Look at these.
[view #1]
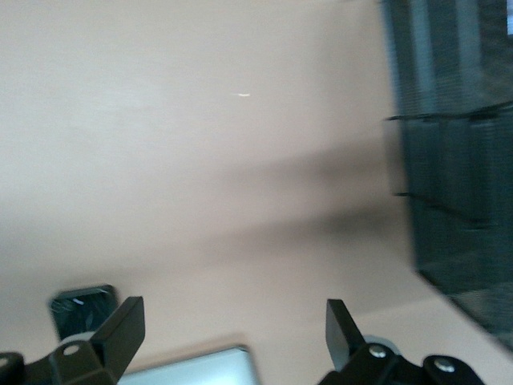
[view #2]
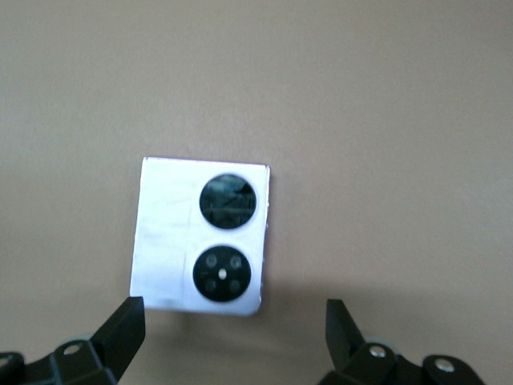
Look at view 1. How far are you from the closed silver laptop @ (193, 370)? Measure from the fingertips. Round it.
11 inches
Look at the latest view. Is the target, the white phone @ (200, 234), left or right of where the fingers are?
Left
